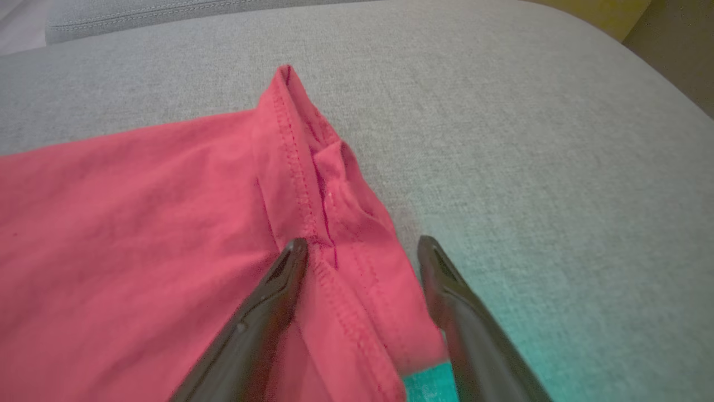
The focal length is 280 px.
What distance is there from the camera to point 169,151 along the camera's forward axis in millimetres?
118

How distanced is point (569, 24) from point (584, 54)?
2.52 inches

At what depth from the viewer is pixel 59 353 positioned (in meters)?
0.07

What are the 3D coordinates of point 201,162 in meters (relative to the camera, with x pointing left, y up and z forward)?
(0.065, 0.025, 0.113)

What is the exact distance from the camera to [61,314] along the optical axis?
8.1 centimetres

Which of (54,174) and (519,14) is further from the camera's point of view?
(519,14)

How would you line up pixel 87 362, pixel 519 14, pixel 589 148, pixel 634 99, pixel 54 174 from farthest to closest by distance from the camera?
pixel 519 14, pixel 634 99, pixel 589 148, pixel 54 174, pixel 87 362

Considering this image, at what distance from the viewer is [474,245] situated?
10.8 cm

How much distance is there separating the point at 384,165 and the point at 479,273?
61 mm

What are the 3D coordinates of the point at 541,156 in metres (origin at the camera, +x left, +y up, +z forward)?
(-0.091, 0.033, 0.133)

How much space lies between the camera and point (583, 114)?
15.3 centimetres

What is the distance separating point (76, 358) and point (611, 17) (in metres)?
0.64

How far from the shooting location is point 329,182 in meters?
0.10

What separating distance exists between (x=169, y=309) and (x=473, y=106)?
16.6 cm

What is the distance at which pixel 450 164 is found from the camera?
0.13 meters

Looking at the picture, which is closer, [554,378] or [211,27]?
[554,378]

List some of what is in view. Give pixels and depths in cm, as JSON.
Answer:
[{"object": "red hem", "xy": [329, 223], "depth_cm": 9.9}]

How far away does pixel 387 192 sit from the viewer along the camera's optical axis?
11.9 centimetres
